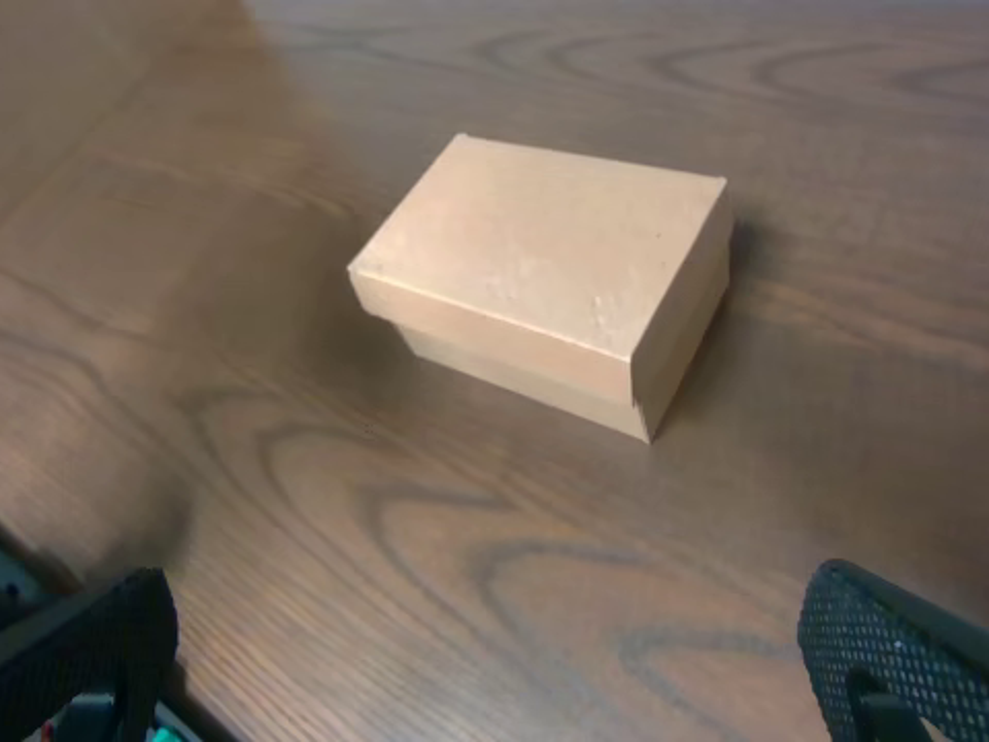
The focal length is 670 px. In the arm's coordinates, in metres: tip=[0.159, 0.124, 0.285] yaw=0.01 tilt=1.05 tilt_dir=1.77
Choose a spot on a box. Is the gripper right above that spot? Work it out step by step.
Box: at (542, 264)
Going straight down, the gripper lands: below the image
Error right in the image ≈ -0.027 m
Error up in the image ≈ 0.239 m
Image right, in the arm's axes = (cos(yaw), sin(yaw)) = (cos(0.01), sin(0.01)) = (1.000, 0.010)
Image up, in the arm's axes = (-sin(yaw), cos(yaw)) = (-0.010, 1.000)
Move = error right × image right + error up × image up = -0.027 × (1.000, 0.010) + 0.239 × (-0.010, 1.000) = (-0.029, 0.239) m
Goal = tip + move = (0.159, 0.124) + (-0.029, 0.239) = (0.130, 0.363) m
Length of the move = √((-0.029)² + 0.239²) = 0.241 m
Lined up (within 0.02 m)? 0.241 ≥ 0.02, so no
